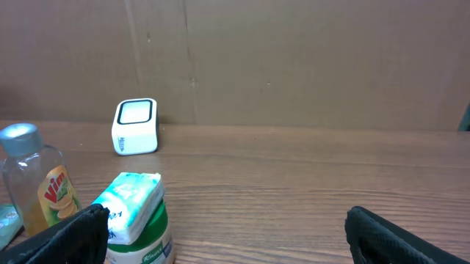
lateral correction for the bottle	left by 0.21 m
